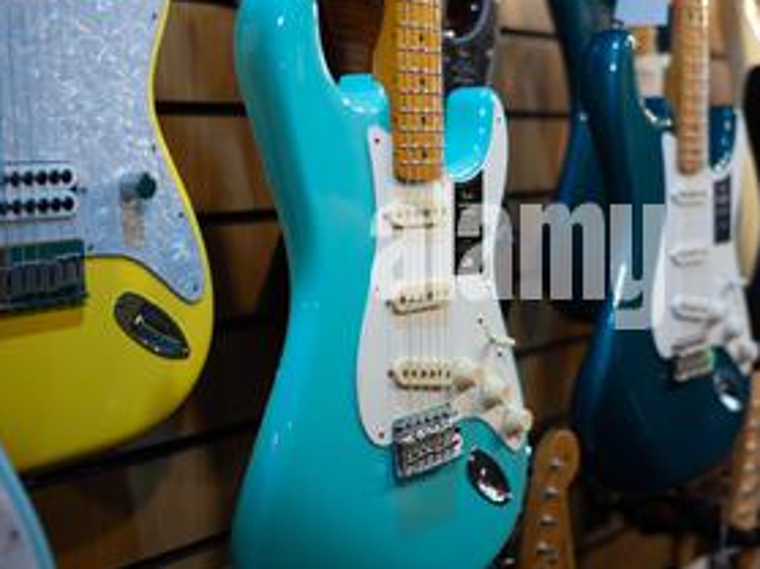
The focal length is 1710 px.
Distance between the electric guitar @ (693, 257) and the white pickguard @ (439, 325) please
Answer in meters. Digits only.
0.355

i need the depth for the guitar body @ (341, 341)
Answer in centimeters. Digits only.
121.1

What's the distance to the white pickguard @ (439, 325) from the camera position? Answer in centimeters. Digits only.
129.7

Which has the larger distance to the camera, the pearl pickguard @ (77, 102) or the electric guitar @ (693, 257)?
electric guitar

